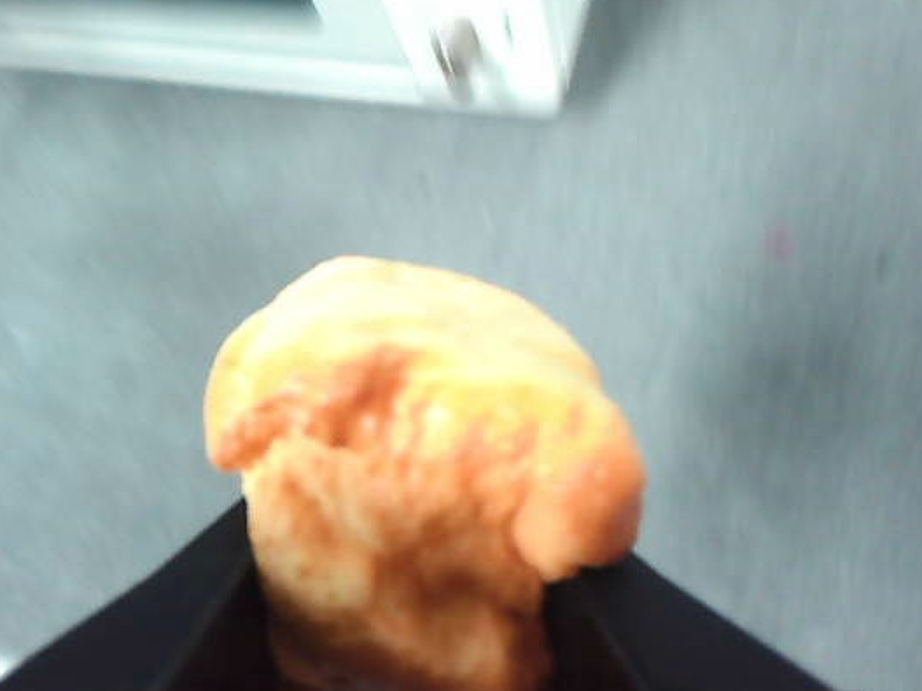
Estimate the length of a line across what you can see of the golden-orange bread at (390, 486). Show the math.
True size: about 4.3 cm
Endpoints: (242, 486), (642, 486)
Size in the image = 642 - 242 = 400 px
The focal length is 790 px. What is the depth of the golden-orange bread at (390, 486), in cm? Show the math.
Distance = focal length * true size / size in the image = 790 * 4.3 / 400 = 8.5 cm
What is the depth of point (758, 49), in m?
0.353
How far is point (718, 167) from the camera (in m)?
0.339
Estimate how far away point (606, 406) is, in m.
0.087
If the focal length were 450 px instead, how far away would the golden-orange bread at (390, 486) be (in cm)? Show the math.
Distance = focal length * true size / size in the image = 450 * 4.3 / 400 = 4.8 cm
